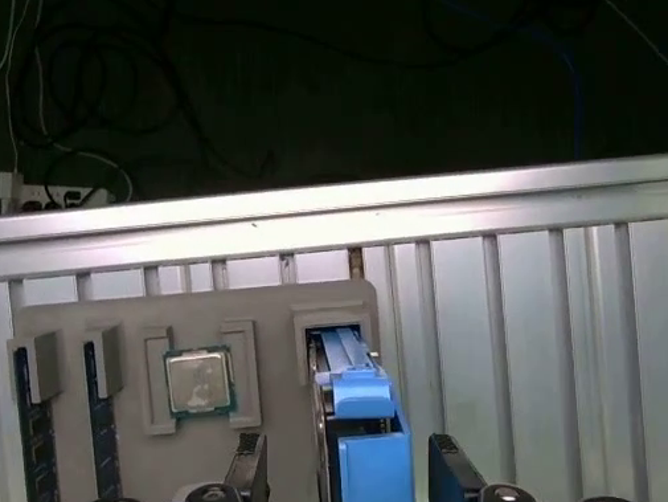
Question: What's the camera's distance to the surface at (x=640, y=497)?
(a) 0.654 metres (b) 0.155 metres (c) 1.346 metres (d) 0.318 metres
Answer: (d)

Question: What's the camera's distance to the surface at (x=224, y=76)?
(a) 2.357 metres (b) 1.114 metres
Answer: (b)

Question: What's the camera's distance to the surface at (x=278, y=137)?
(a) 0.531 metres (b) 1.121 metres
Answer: (b)

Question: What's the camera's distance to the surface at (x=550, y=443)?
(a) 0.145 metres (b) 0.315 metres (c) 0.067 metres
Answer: (b)

